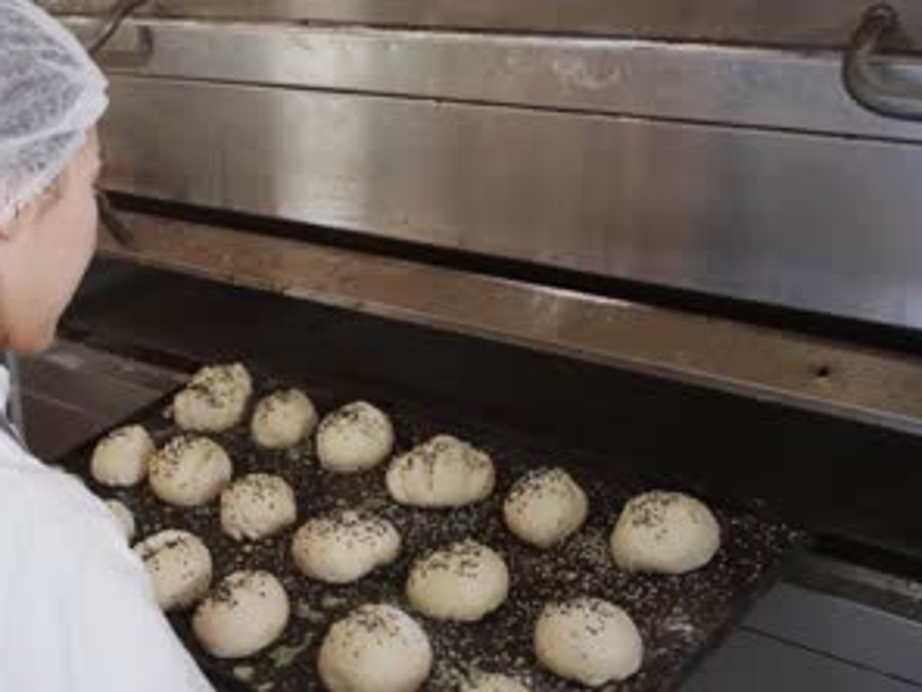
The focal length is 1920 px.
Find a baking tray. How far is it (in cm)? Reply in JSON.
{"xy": [462, 643], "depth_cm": 192.9}
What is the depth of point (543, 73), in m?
1.976
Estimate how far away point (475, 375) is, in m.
2.276
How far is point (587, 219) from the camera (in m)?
2.021
